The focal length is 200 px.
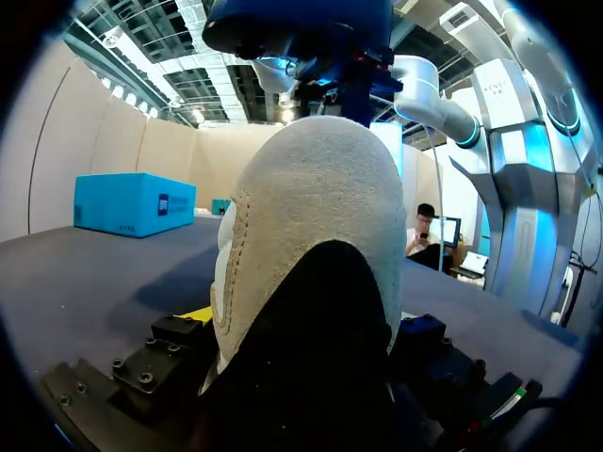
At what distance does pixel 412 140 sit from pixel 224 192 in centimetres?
395.5

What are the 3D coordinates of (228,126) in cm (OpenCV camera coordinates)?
(-97.5, -141.8, 233.0)

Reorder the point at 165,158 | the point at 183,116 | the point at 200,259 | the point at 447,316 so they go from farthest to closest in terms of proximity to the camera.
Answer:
the point at 183,116 > the point at 165,158 > the point at 200,259 > the point at 447,316

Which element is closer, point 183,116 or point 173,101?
point 173,101

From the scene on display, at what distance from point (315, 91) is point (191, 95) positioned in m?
5.888

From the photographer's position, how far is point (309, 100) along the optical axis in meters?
0.144

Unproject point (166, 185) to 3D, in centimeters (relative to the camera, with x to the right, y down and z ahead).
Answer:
(-34.5, -11.8, 42.2)

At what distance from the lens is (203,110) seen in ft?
14.438

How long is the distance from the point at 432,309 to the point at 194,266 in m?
0.313

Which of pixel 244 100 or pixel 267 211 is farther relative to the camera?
pixel 244 100

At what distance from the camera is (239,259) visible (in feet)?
0.233

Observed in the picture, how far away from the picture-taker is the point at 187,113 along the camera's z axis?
4.290 m

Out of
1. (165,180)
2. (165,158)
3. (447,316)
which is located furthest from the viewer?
(165,158)

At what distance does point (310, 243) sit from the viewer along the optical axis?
0.067 meters

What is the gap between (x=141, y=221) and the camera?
0.329 meters

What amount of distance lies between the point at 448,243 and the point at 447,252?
0.173 meters

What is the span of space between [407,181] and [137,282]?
104.31 inches

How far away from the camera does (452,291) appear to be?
9.33 inches

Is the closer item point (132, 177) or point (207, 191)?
point (132, 177)

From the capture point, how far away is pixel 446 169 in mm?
2533

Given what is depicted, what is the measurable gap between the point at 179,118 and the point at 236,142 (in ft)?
12.770

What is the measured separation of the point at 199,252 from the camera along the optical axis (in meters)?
0.317

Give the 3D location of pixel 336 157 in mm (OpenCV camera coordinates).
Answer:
(14, -27, 70)
